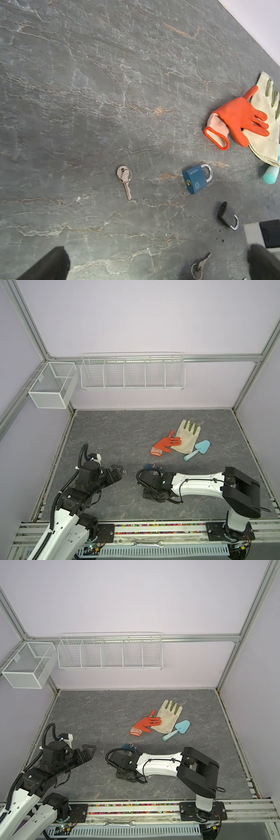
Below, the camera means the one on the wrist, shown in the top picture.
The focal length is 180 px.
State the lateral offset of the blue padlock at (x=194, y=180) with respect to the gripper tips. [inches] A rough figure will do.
3 inches right, approximately.

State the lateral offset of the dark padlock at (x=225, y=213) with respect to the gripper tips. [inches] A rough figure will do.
5 inches right, approximately.

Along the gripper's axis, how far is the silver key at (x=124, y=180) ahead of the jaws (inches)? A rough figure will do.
6 inches ahead.

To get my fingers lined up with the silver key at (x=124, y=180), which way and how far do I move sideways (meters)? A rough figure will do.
Estimate: 0.04 meters left.

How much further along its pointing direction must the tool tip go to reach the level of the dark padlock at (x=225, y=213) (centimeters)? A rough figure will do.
Roughly 19 centimeters.

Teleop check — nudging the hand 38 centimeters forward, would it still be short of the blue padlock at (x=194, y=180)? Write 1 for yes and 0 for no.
0

